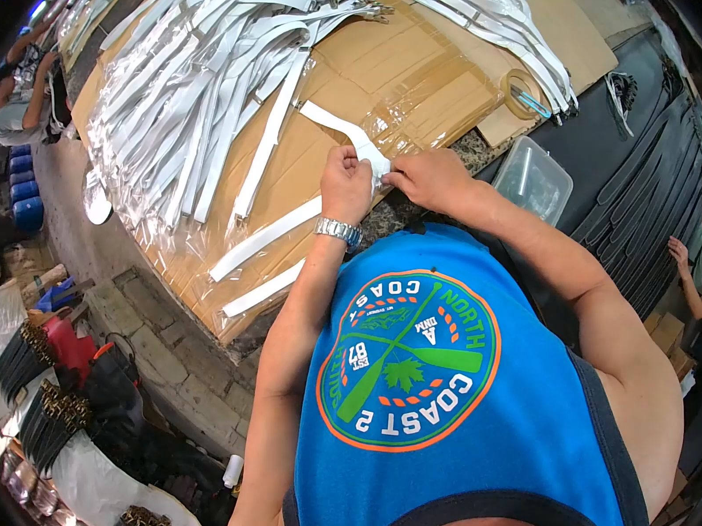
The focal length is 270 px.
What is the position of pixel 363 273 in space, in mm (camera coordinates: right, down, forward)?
(15, 14, 338)

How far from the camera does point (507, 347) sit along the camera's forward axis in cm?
17.9

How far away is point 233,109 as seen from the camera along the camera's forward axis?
392 mm

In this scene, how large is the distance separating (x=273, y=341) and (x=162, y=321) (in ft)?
4.755

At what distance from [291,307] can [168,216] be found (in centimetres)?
35.3

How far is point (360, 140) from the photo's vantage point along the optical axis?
369 mm

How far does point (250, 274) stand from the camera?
502 mm

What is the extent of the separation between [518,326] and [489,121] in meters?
0.386

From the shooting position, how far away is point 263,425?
0.830ft

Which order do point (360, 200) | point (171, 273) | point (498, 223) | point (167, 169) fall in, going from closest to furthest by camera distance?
point (498, 223) → point (360, 200) → point (167, 169) → point (171, 273)

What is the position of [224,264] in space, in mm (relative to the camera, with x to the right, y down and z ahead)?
(-247, 1, 492)

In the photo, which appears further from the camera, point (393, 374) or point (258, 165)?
point (258, 165)

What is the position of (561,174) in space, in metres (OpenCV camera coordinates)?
(0.408, -0.181, 0.391)

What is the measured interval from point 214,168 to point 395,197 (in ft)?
1.116

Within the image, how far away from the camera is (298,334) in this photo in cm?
31.7

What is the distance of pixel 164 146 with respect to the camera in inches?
15.12

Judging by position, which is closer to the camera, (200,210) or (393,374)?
(393,374)

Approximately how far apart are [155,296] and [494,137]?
5.993 ft

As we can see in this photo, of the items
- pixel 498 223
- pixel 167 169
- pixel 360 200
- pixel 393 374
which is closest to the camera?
pixel 393 374

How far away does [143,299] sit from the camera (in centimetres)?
126.3

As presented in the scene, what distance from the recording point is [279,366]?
30.5cm

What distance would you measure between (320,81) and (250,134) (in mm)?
153
